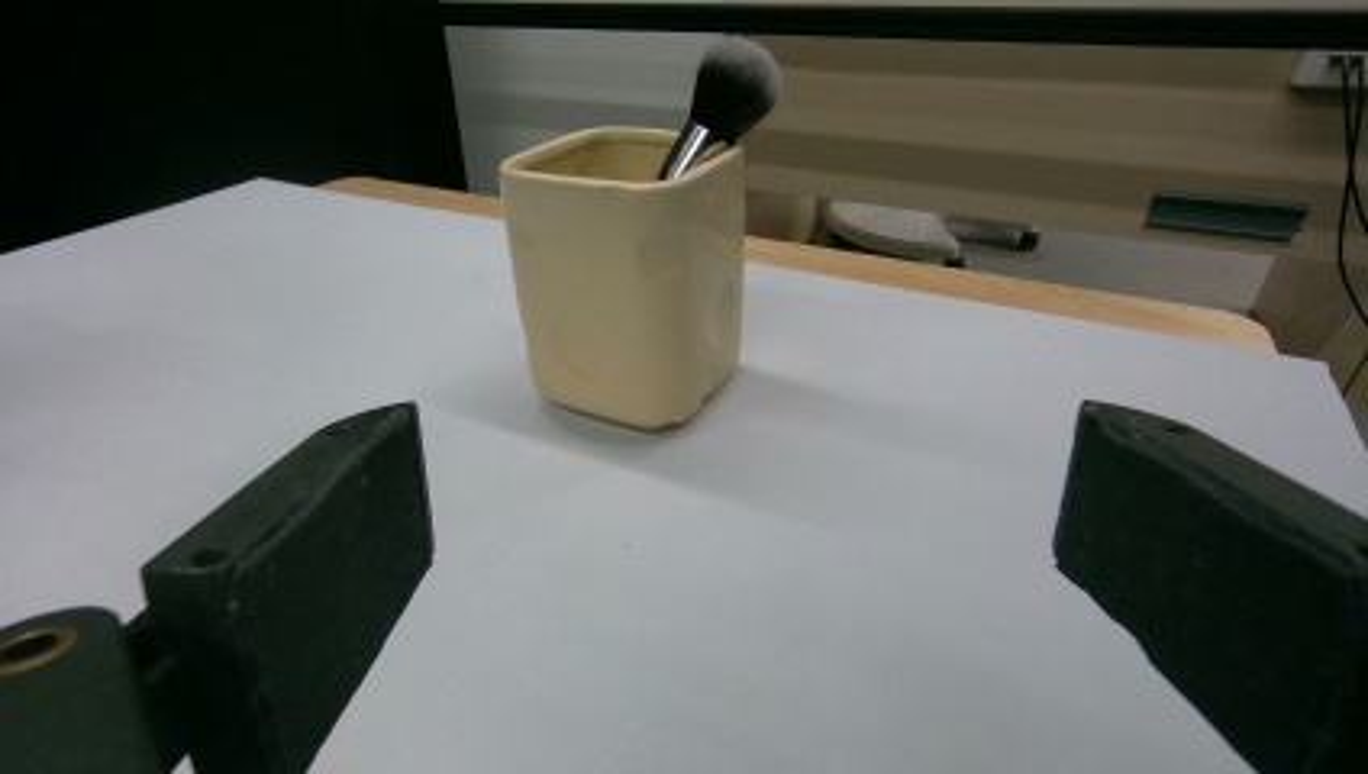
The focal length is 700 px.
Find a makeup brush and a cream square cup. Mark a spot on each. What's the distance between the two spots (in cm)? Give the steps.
Makeup brush: pixel (721, 98), depth ≈ 27.5 cm
Cream square cup: pixel (627, 275), depth ≈ 25.9 cm
Gap across the image ≈ 8.1 cm
Depth gap = 27.5 - 25.9 = 1.6 cm
Straight-line distance = √(gap across the image² + depth gap²) = √(8.1² + 1.6²) = 8.3 cm
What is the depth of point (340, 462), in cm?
6.7
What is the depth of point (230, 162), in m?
1.436
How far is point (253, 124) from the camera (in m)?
1.451
